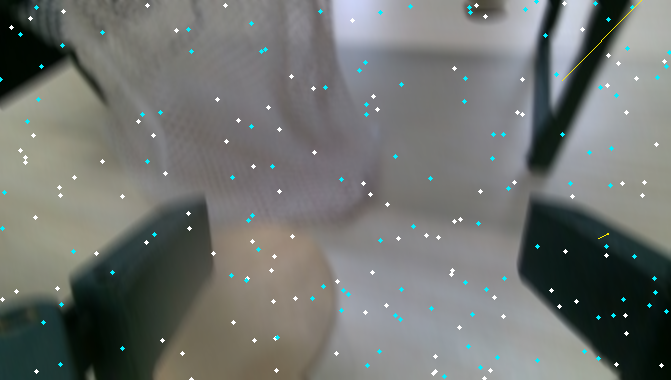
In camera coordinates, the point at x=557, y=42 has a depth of 351 millimetres.
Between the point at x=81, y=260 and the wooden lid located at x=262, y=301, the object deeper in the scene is the point at x=81, y=260.
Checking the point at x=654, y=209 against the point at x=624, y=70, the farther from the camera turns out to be the point at x=624, y=70.
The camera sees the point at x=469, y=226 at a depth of 225 millimetres.
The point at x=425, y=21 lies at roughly 425 millimetres from the camera.
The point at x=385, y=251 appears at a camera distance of 223 millimetres.
